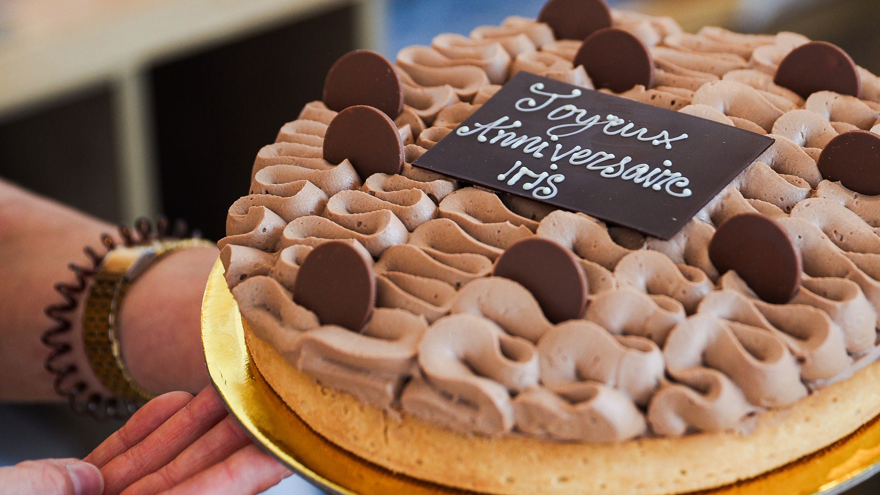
[INFO] the beaded bracelet located at 105,316 overall length: 81 millimeters
[INFO] dist the gold bracelet located at 110,312 to the beaded bracelet located at 105,316: 3 millimeters
[INFO] the gold bracelet located at 110,312 depth from viewpoint: 903 millimeters
[INFO] camera-to-round cake located at 594,256 distance: 762 millimeters
